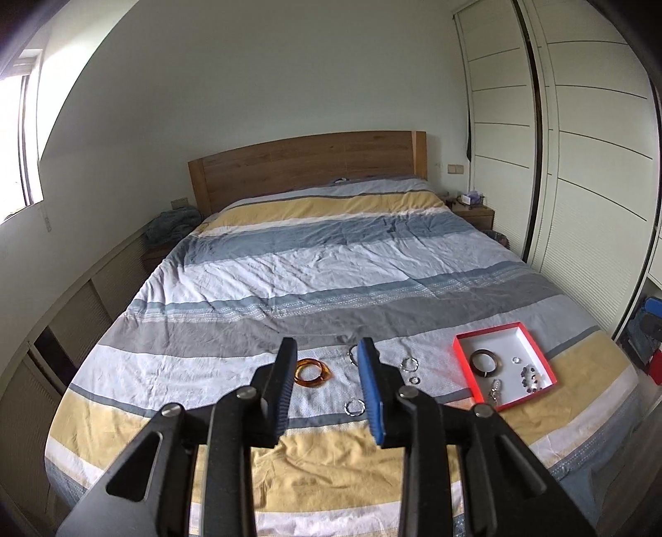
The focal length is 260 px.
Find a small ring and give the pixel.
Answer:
(515, 360)

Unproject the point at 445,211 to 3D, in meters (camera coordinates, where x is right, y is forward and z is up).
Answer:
(0.717, 1.389, 0.404)

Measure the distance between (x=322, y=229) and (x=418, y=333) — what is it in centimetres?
80.1

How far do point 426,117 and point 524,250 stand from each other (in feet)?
4.197

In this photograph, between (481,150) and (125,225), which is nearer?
(125,225)

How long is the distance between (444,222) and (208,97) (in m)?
1.883

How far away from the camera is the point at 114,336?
61.4cm

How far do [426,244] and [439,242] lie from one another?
0.071m

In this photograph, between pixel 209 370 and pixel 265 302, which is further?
pixel 265 302

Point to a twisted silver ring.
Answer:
(355, 407)

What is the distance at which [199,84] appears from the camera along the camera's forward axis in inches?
52.69

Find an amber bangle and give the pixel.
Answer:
(313, 373)

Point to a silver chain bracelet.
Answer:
[495,388]

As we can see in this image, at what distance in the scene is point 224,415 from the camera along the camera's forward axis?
71 millimetres

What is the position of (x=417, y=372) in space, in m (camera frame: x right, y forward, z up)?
(0.193, 0.496, -0.203)

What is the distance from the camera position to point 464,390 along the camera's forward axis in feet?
1.408

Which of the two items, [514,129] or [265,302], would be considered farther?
[514,129]

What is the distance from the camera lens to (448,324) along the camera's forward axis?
0.596 m

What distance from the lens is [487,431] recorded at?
2.45 inches

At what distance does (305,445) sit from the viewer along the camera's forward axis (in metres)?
0.380

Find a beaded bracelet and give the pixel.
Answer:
(531,377)

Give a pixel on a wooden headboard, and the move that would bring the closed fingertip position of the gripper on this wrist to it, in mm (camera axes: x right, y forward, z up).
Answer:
(306,165), offset (-154, 1608, 862)

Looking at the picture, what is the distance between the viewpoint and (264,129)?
5.288 feet
